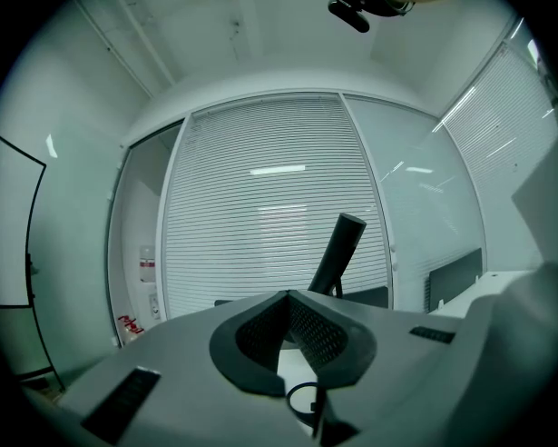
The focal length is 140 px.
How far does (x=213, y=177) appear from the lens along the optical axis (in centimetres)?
71.2

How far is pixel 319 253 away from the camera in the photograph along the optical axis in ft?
1.937

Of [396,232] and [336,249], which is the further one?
[396,232]

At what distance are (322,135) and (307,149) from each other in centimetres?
15.2

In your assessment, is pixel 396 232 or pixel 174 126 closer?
pixel 396 232

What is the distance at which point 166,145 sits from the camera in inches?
42.52

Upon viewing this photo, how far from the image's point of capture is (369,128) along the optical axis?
2.285 ft

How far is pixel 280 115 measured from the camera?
0.774m

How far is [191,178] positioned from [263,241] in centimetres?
58.0

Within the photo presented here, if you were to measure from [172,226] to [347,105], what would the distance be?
1.385m

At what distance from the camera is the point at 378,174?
634 mm

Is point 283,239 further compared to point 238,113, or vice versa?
point 238,113

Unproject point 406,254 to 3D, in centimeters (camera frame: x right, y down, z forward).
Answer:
(65.2, 16.3, 53.8)

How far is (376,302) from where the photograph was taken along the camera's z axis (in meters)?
0.470

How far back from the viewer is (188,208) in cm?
68.9

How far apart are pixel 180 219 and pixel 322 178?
31.67 inches

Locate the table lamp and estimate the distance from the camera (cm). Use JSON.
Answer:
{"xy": [337, 252], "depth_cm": 20.5}

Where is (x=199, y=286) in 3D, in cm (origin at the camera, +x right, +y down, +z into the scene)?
(-40.2, 31.5, 60.1)
